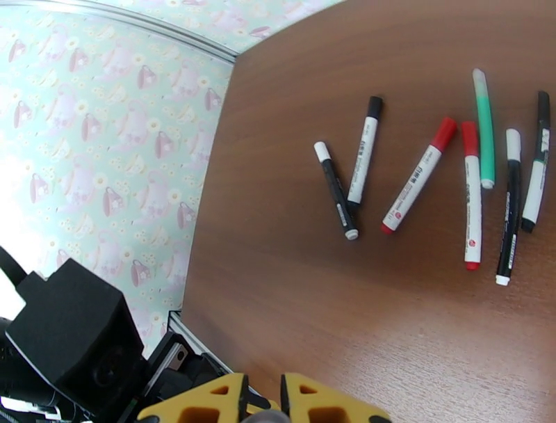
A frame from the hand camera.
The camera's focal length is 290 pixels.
Find the distance between pixel (144,171) and the camera. No need to be exact. Answer: I'd say 64 cm.
How far from the camera would you say the bench at (312,334) is? No need to be exact. Answer: That's 36 cm.
please estimate depth for pixel (351,208)
No need to be exact. Answer: About 34 cm.
Could you work out the distance between pixel (341,263) and the bench at (312,334)? No need to be exact. Answer: About 10 cm apart.
Estimate the camera's range to pixel (338,72). No need to be exact. Answer: 39 cm or so.
Can you tell how far pixel (290,135) is from the camera? No need to be exact. Answer: The depth is 46 cm.
Pixel (351,208) to pixel (290,135), how far? No need to be exact. Answer: It's about 18 cm.
